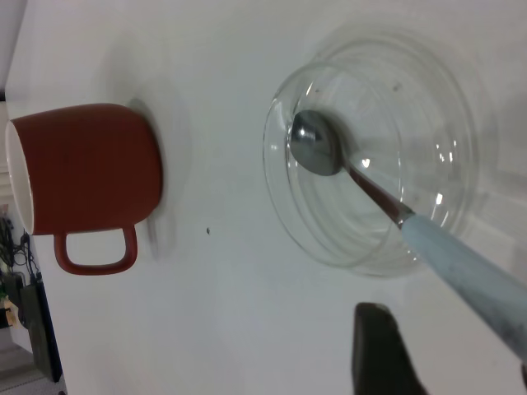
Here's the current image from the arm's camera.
Check whether the width of the red cup is under 5 cm. Yes or no?
No.

Along the viewing direction, how far away is the cup lid?
It's 20.2 cm away.

Give the depth of the red cup relative to the camera.
32.9 cm or so.

